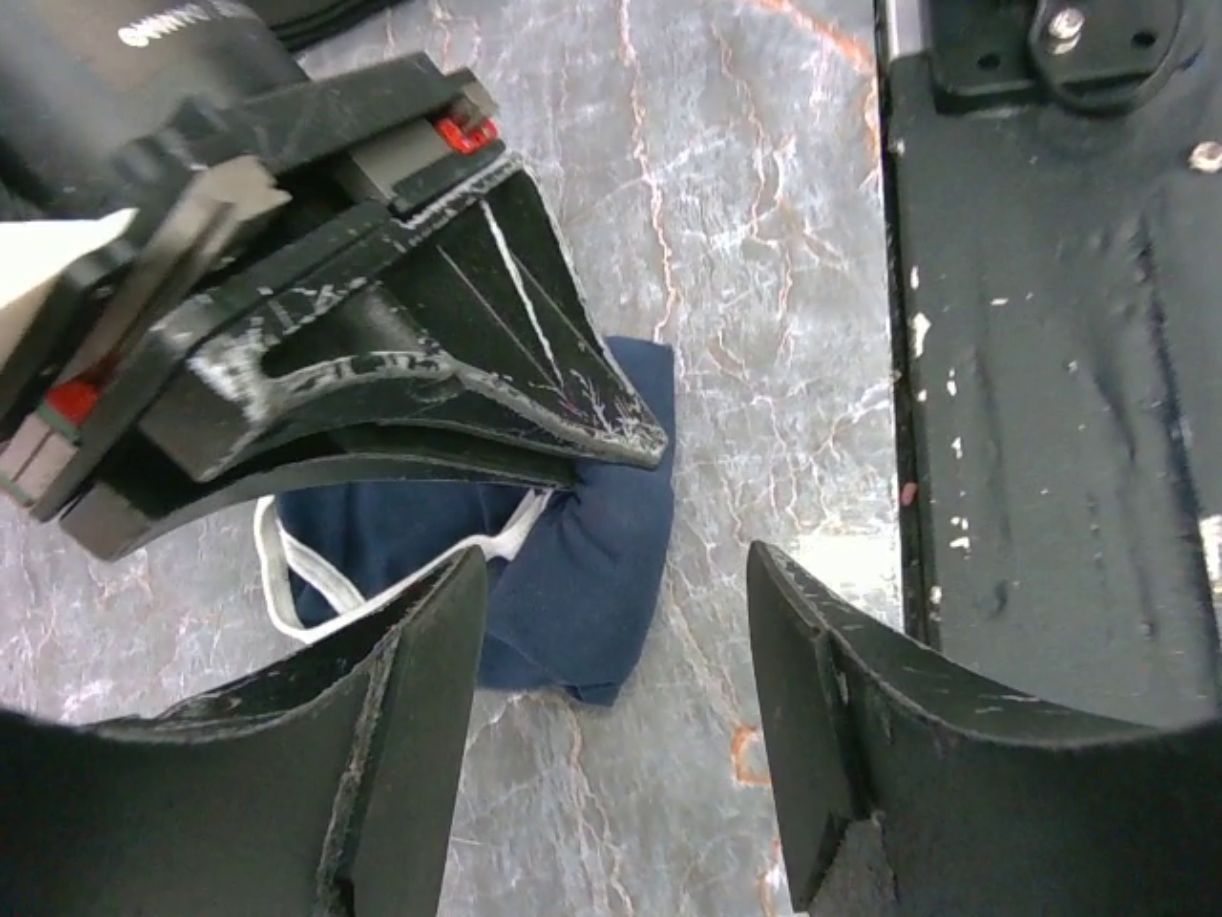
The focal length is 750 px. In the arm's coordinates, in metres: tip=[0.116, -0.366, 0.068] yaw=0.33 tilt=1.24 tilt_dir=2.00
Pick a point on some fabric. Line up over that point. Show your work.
Fabric: pixel (575, 597)
Going straight down, the gripper lands at: (674, 601)
Gap right in the picture ≈ -0.021 m
Gap up in the picture ≈ -0.001 m
Picture right, in the arm's axes = (cos(yaw), sin(yaw)) = (cos(0.33), sin(0.33)) = (0.946, 0.324)
Picture up, in the arm's axes = (-sin(yaw), cos(yaw)) = (-0.324, 0.946)
Move = gap right × picture right + gap up × picture up = -0.021 × (0.946, 0.324) + (-0.001) × (-0.324, 0.946) = (-0.020, -0.008) m
New position = tip + move = (0.116, -0.366) + (-0.020, -0.008) = (0.096, -0.374) m
Length of the move = √((-0.020)² + (-0.008)²) = 0.022 m
Lined up to begin with (within 0.02 m)? 0.022 ≥ 0.02, so no
